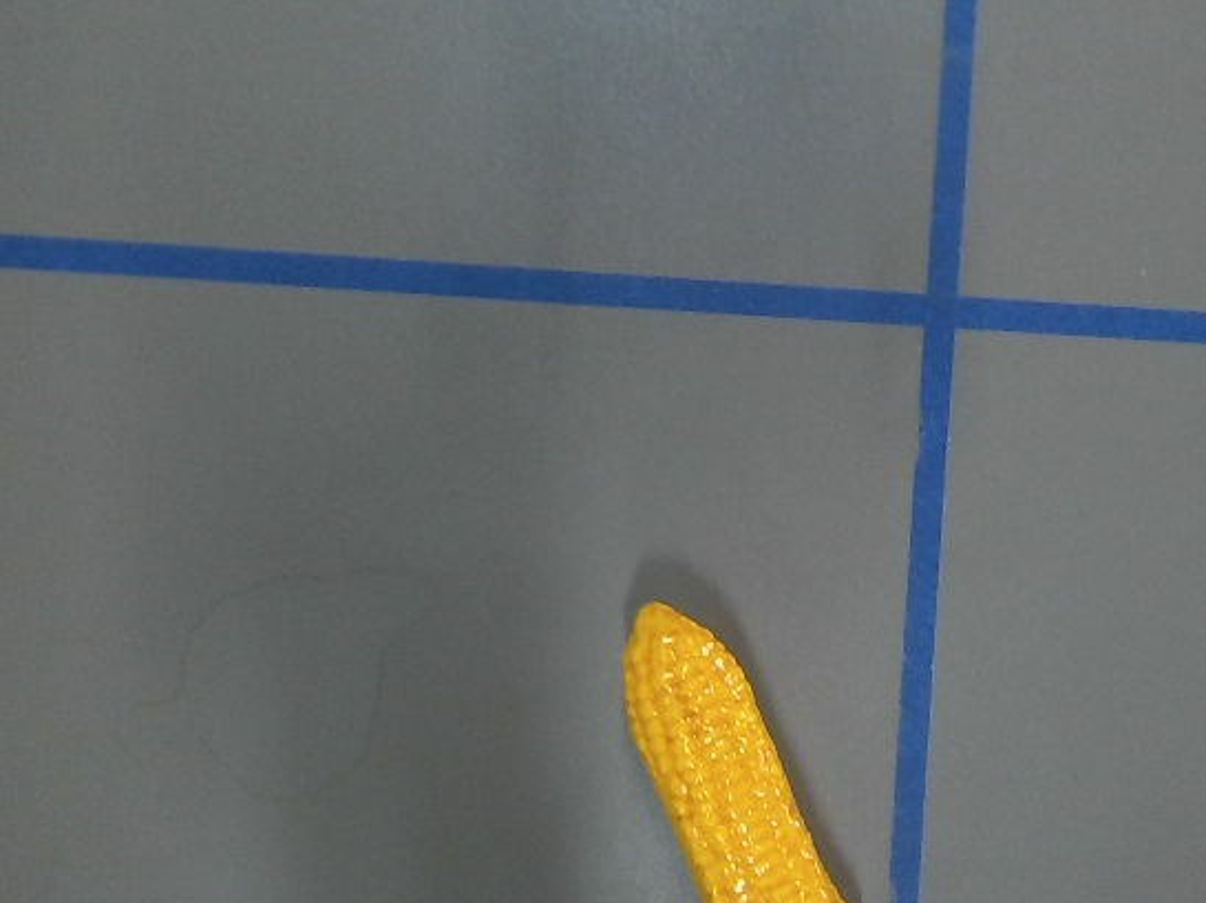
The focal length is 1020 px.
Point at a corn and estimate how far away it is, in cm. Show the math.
Position in the image: (747, 848)
Opposite edges: (682, 849), (795, 800)
Size in pixels = √((795 - 682)² + (849 - 800)²) = 123 px
Real size ≈ 3.6 cm
Distance = focal length · real size / size in pixels = 1020 · 3.6 / 123 = 29.9 cm
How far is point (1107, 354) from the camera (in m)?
0.323
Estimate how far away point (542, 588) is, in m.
0.317
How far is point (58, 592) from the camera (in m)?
0.309
